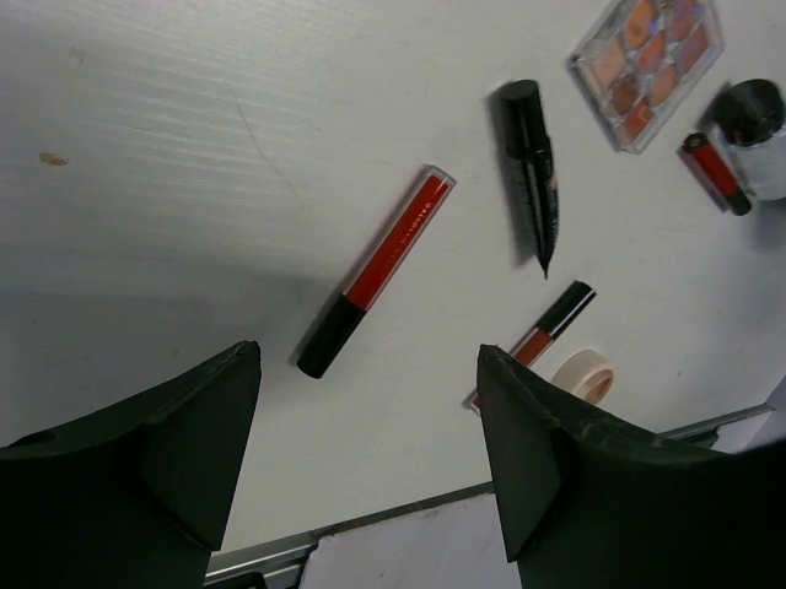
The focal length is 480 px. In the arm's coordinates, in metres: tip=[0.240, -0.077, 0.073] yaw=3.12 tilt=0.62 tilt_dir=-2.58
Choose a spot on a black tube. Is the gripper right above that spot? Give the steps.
Black tube: at (531, 172)
Spot straight below the gripper: (294, 272)
Offset right in the image ≈ 0.104 m
Offset up in the image ≈ 0.030 m
Image right, in the arm's axes = (cos(yaw), sin(yaw)) = (cos(3.12), sin(3.12)) = (-1.000, 0.022)
Image up, in the arm's axes = (-sin(yaw), cos(yaw)) = (-0.022, -1.000)
Move = offset right × image right + offset up × image up = 0.104 × (-1.000, 0.022) + 0.030 × (-0.022, -1.000) = (-0.105, -0.028) m
Goal = tip + move = (0.240, -0.077) + (-0.105, -0.028) = (0.135, -0.105) m
Length of the move = √((-0.105)² + (-0.028)²) = 0.109 m
Lined up (within 0.02 m)? 0.109 ≥ 0.02, so no
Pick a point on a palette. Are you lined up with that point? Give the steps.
Palette: at (645, 55)
Spot straight below the gripper: (294, 272)
Offset right in the image ≈ 0.174 m
Offset up in the image ≈ 0.072 m
Image right, in the arm's axes = (cos(yaw), sin(yaw)) = (cos(3.12), sin(3.12)) = (-1.000, 0.022)
Image up, in the arm's axes = (-sin(yaw), cos(yaw)) = (-0.022, -1.000)
Move = offset right × image right + offset up × image up = 0.174 × (-1.000, 0.022) + 0.072 × (-0.022, -1.000) = (-0.176, -0.068) m
Goal = tip + move = (0.240, -0.077) + (-0.176, -0.068) = (0.064, -0.145) m
Length of the move = √((-0.176)² + (-0.068)²) = 0.189 m
Lined up (within 0.02 m)? 0.189 ≥ 0.02, so no
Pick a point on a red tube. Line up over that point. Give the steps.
Red tube: at (382, 269)
Spot straight below the gripper: (294, 272)
Offset right in the image ≈ 0.036 m
Offset up in the image ≈ -0.004 m
Image right, in the arm's axes = (cos(yaw), sin(yaw)) = (cos(3.12), sin(3.12)) = (-1.000, 0.022)
Image up, in the arm's axes = (-sin(yaw), cos(yaw)) = (-0.022, -1.000)
Move = offset right × image right + offset up × image up = 0.036 × (-1.000, 0.022) + (-0.004) × (-0.022, -1.000) = (-0.036, 0.005) m
Goal = tip + move = (0.240, -0.077) + (-0.036, 0.005) = (0.204, -0.072) m
Length of the move = √((-0.036)² + 0.005²) = 0.036 m
Lined up before moving (within 0.02 m)? 0.036 ≥ 0.02, so no
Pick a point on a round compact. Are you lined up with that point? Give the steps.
Round compact: at (588, 374)
Spot straight below the gripper: (294, 272)
Offset right in the image ≈ 0.195 m
Offset up in the image ≈ -0.127 m
Image right, in the arm's axes = (cos(yaw), sin(yaw)) = (cos(3.12), sin(3.12)) = (-1.000, 0.022)
Image up, in the arm's axes = (-sin(yaw), cos(yaw)) = (-0.022, -1.000)
Move = offset right × image right + offset up × image up = 0.195 × (-1.000, 0.022) + (-0.127) × (-0.022, -1.000) = (-0.192, 0.131) m
Goal = tip + move = (0.240, -0.077) + (-0.192, 0.131) = (0.048, 0.054) m
Length of the move = √((-0.192)² + 0.131²) = 0.232 m
Lined up (within 0.02 m)? 0.232 ≥ 0.02, so no
